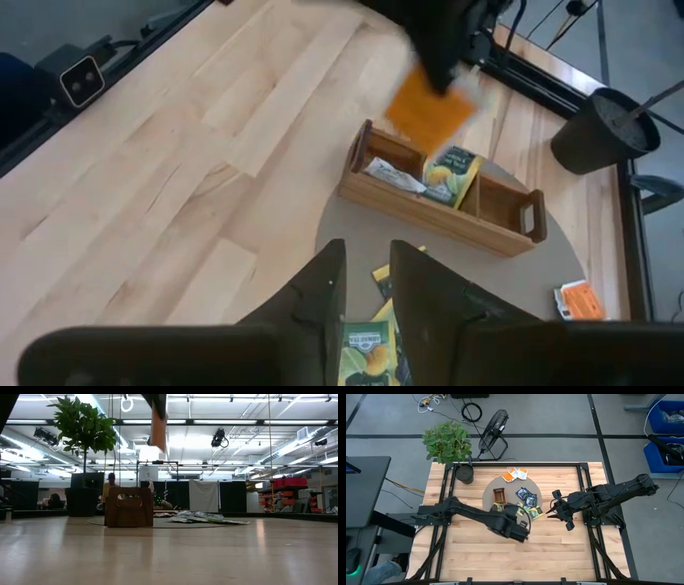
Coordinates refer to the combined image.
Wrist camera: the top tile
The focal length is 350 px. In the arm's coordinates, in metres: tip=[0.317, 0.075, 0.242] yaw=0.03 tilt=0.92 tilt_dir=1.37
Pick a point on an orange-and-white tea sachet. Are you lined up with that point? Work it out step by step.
Orange-and-white tea sachet: pixel (429, 108)
Spot straight below the gripper: (271, 348)
Error right in the picture ≈ 0.078 m
Error up in the picture ≈ 0.148 m
Picture right, in the arm's axes = (cos(yaw), sin(yaw)) = (cos(0.03), sin(0.03)) = (1.000, 0.030)
Picture up, in the arm's axes = (-sin(yaw), cos(yaw)) = (-0.030, 1.000)
Move = error right × picture right + error up × picture up = 0.078 × (1.000, 0.030) + 0.148 × (-0.030, 1.000) = (0.074, 0.150) m
Target = tip + move = (0.317, 0.075) + (0.074, 0.150) = (0.391, 0.225) m
Length of the move = √(0.074² + 0.150²) = 0.167 m
Lined up (within 0.02 m)? 0.167 ≥ 0.02, so no
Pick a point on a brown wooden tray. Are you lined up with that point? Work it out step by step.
Brown wooden tray: pixel (428, 214)
Spot straight below the gripper: (271, 348)
Error right in the picture ≈ 0.163 m
Error up in the picture ≈ 0.147 m
Picture right, in the arm's axes = (cos(yaw), sin(yaw)) = (cos(0.03), sin(0.03)) = (1.000, 0.030)
Picture up, in the arm's axes = (-sin(yaw), cos(yaw)) = (-0.030, 1.000)
Move = error right × picture right + error up × picture up = 0.163 × (1.000, 0.030) + 0.147 × (-0.030, 1.000) = (0.159, 0.152) m
Target = tip + move = (0.317, 0.075) + (0.159, 0.152) = (0.476, 0.227) m
Length of the move = √(0.159² + 0.152²) = 0.220 m
Lined up (within 0.02 m)? 0.220 ≥ 0.02, so no
